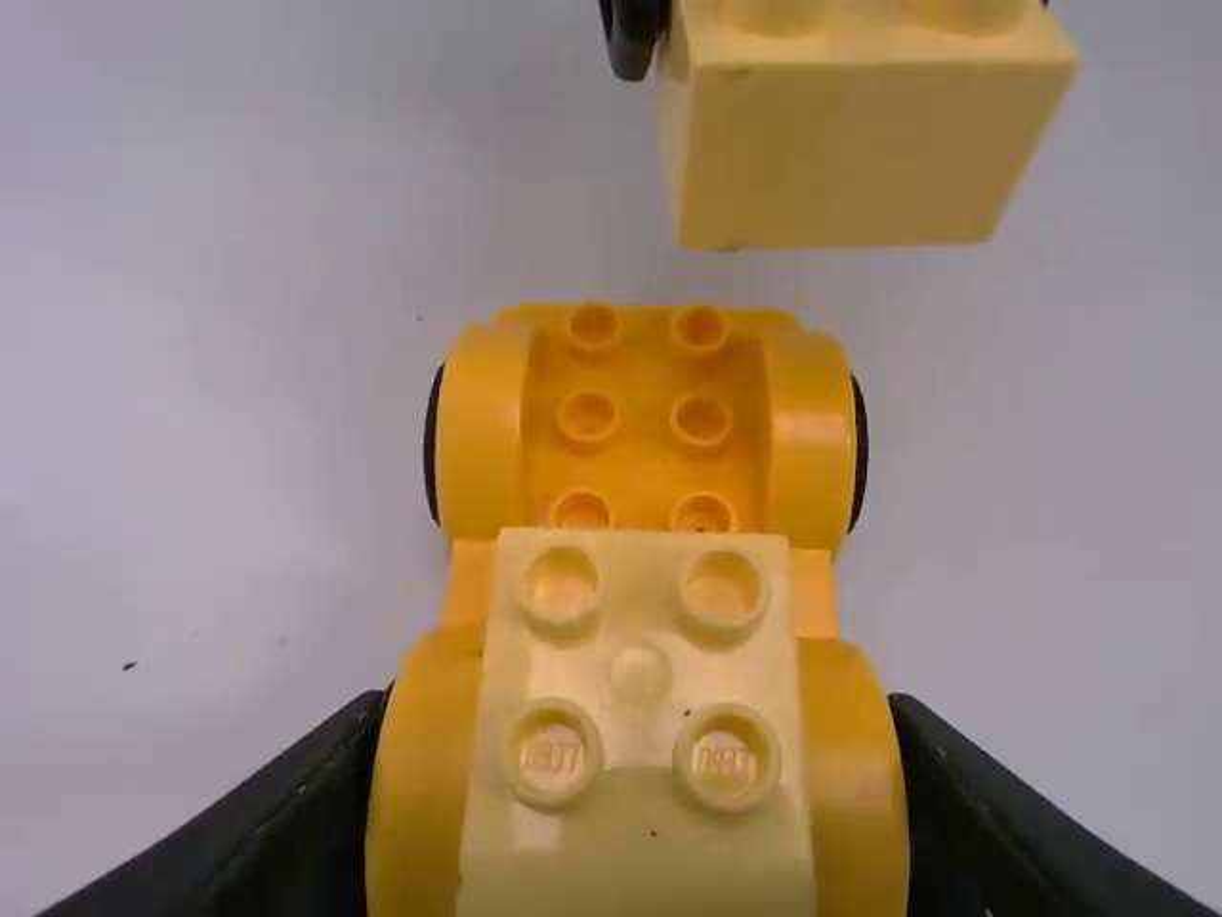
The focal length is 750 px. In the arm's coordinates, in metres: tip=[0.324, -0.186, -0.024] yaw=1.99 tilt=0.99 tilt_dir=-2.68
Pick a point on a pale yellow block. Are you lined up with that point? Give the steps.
Pale yellow block: at (640, 658)
Spot straight below the gripper: (631, 736)
Offset right in the picture ≈ 0.002 m
Offset up in the picture ≈ 0.002 m
Picture right, in the arm's axes = (cos(yaw), sin(yaw)) = (cos(1.99), sin(1.99)) = (-0.407, 0.913)
Picture up, in the arm's axes = (-sin(yaw), cos(yaw)) = (-0.913, -0.407)
Move = offset right * picture right + offset up * picture up = 0.002 * (-0.407, 0.913) + 0.002 * (-0.913, -0.407) = (-0.003, 0.001) m
Target = tip + move = (0.324, -0.186) + (-0.003, 0.001) = (0.321, -0.185) m
Length of the move = sqrt((-0.003)^2 + 0.001^2) = 0.003 m
Lined up (within 0.02 m)? 0.003 < 0.02, so yes
